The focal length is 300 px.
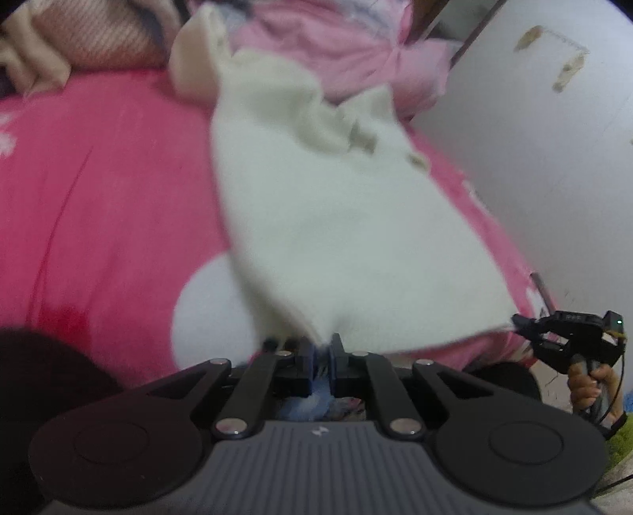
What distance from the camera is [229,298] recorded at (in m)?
0.18

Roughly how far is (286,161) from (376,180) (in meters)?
0.15

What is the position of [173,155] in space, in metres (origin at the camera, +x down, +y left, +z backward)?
(-0.113, 0.136, -0.243)

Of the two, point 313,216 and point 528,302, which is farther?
point 528,302

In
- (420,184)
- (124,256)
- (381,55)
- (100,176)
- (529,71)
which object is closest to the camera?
(124,256)

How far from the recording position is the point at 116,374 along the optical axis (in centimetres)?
12.0

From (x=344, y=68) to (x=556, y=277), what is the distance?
141.6 centimetres

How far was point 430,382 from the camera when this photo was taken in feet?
0.25

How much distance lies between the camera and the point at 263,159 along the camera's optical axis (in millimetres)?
287

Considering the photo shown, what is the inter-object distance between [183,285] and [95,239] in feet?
0.23

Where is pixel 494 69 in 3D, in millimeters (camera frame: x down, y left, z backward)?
(-1289, -1119, -1281)

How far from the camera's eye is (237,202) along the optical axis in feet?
0.76

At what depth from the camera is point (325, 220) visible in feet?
0.87

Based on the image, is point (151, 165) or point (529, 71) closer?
point (151, 165)

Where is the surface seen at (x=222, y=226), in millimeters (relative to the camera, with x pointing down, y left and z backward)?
(-38, 73, -220)

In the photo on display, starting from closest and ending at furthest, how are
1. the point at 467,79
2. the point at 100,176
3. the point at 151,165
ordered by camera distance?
the point at 100,176 < the point at 151,165 < the point at 467,79

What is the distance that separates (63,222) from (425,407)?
0.745ft

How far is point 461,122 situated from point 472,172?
34.9cm

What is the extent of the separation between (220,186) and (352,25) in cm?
66.1

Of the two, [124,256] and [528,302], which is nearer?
[124,256]

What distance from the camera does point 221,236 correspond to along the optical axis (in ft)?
0.70

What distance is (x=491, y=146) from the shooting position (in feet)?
4.65

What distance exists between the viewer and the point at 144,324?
144 millimetres
